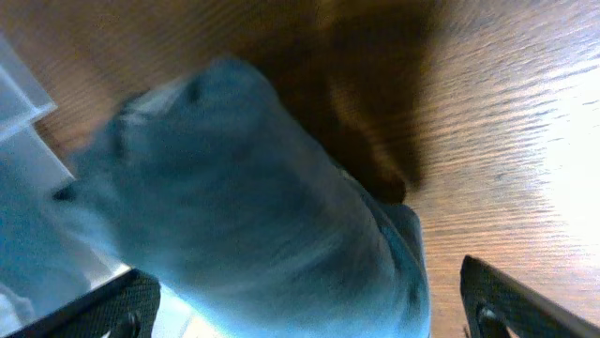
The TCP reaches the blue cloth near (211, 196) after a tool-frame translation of 18 millimetres to the left, 38 millimetres up and 14 millimetres back.
